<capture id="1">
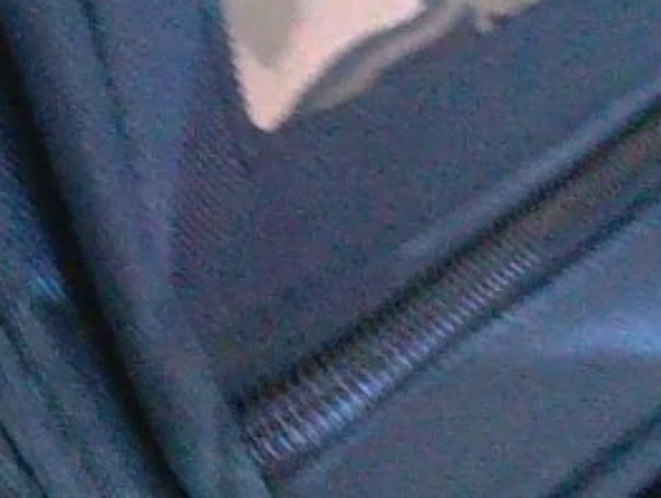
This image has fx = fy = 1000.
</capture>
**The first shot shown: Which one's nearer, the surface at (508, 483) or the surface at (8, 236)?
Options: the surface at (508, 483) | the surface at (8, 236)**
the surface at (8, 236)

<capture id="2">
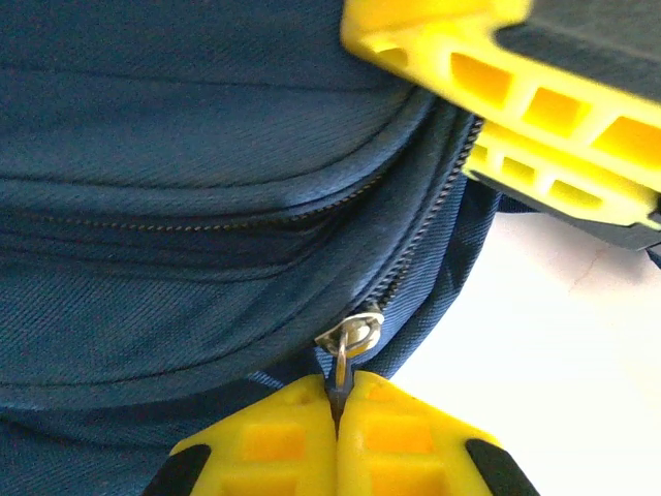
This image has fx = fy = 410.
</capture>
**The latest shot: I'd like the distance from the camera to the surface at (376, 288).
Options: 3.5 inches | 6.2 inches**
3.5 inches

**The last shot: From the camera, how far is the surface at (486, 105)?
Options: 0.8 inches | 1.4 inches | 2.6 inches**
2.6 inches

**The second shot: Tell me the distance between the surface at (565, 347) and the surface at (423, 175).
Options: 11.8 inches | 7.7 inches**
7.7 inches

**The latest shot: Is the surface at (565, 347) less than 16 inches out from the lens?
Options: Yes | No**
Yes

